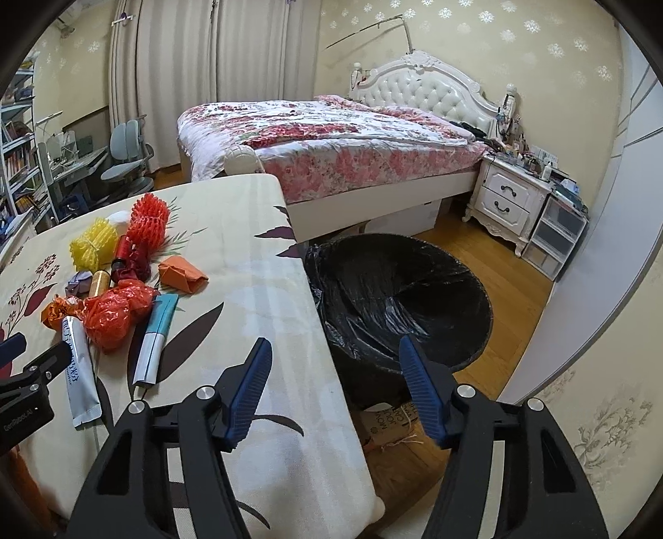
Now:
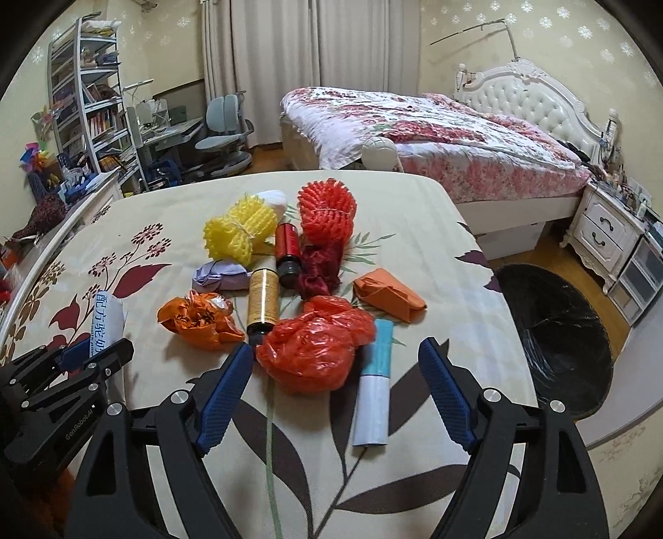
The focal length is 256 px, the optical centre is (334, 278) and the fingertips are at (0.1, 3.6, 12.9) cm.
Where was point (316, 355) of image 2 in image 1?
[101, 314]
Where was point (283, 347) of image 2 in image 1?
[87, 314]
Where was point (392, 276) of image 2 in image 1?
[184, 260]
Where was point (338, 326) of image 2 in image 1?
[121, 295]
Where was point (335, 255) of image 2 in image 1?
[142, 251]
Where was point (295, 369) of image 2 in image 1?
[91, 326]
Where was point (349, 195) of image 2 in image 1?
[159, 204]
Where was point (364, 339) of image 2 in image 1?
[139, 304]
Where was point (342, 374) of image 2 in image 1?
[119, 327]
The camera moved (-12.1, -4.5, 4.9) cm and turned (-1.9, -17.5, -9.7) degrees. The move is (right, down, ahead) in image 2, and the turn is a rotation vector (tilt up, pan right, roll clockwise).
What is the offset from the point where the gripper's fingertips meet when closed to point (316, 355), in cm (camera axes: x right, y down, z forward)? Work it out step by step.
Match in image 1: (101, 314)
Lens distortion: too large to triangulate
Depth ≈ 12.9 cm
Right of the camera = (x − centre x) × depth ÷ focal length = (316 − 334) × 12.9 ÷ 256 = -0.9 cm
Down from the camera = (y − centre y) × depth ÷ focal length = (355 − 278) × 12.9 ÷ 256 = 3.9 cm
From the fingertips = (right, down, depth) − fingertips = (-0.9, 3.9, 12.9) − (0.1, 3.6, 12.9) = (-1.0, 0.3, 0.0) cm
Between the fingers? yes
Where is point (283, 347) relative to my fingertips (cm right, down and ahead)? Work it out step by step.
Match in image 1: (87, 314)
Lens distortion: too large to triangulate
Depth ≈ 13.2 cm
Right of the camera ≈ -2.8 cm
Down from the camera ≈ 3.7 cm
From the fingertips = (right, down, depth) − fingertips = (-2.8, 3.7, 13.2) − (0.1, 3.6, 12.9) = (-2.9, 0.1, 0.3) cm
Between the fingers? maybe
